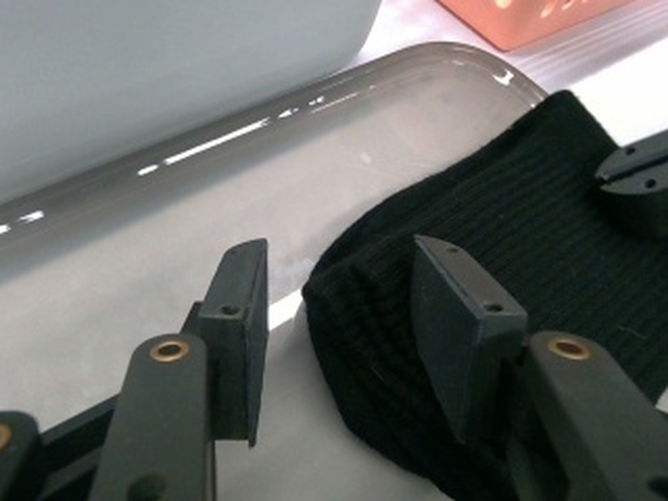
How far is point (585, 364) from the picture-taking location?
0.064 metres

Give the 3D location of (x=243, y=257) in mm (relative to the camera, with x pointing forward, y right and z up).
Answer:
(90, -18, -1)

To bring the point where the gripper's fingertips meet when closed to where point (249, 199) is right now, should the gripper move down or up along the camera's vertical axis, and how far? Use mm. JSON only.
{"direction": "up", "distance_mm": 24}

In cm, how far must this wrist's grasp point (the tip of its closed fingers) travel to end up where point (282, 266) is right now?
2.9

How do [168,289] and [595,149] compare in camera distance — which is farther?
[595,149]

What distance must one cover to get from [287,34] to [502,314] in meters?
0.118

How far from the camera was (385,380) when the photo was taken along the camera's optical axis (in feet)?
0.319

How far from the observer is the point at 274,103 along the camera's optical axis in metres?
0.169

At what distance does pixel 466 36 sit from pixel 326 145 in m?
0.105

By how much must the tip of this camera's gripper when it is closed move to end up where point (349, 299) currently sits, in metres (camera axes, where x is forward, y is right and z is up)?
(-0.013, 0.004, -0.003)

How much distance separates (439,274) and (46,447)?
6.8cm

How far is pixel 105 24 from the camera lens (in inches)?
4.07

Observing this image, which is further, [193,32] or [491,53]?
[491,53]

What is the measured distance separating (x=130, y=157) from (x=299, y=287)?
0.070m

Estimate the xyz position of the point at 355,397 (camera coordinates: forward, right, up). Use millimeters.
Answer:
(105, 5, -34)

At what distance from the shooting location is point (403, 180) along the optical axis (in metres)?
0.165

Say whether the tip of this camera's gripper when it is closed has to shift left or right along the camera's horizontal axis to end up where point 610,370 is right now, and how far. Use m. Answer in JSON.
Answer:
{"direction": "right", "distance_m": 0.037}

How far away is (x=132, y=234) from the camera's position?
133mm

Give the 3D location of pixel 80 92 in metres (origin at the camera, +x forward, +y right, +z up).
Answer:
(0.113, -0.067, 0.042)

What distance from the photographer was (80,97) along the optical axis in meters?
0.114

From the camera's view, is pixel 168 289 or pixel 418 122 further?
pixel 418 122

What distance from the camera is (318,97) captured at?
0.177 m

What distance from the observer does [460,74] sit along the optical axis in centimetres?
20.1

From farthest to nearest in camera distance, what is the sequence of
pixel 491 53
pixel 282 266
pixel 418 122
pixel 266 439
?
pixel 491 53
pixel 418 122
pixel 282 266
pixel 266 439

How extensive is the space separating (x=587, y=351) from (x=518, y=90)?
16.3 centimetres

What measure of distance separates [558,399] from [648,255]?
114 mm

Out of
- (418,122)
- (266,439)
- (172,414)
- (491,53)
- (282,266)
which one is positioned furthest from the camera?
(491,53)
